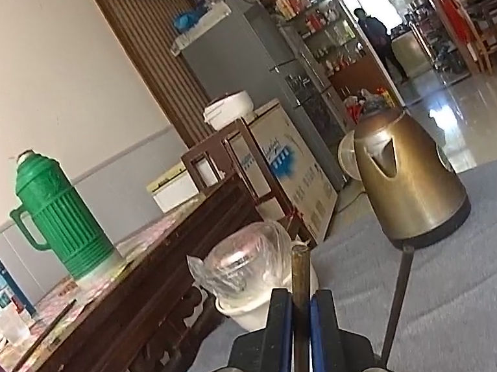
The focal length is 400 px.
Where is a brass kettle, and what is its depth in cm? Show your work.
Pixel: (418, 197)
Edges: (377, 112), (439, 240)
Apparent size = √((439 − 377)² + (240 − 112)²) = 142 px
Physical size ≈ 22.0 cm
Distance = focal length × physical size / apparent size = 400 × 22.0 / 142 = 62.0 cm
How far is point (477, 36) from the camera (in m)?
3.70
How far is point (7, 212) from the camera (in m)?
1.38
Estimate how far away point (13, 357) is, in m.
0.59
